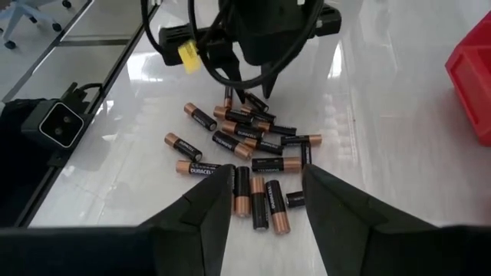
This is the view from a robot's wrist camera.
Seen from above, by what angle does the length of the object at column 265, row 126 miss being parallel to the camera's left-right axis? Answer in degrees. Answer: Around 19 degrees
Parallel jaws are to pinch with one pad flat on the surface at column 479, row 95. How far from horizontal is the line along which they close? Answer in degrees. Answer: Around 0 degrees
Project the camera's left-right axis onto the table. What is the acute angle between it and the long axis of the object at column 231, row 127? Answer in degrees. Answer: Around 25 degrees
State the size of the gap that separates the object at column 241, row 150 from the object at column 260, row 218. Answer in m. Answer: Around 0.025 meters
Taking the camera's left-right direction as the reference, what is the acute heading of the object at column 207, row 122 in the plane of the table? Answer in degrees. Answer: Around 44 degrees
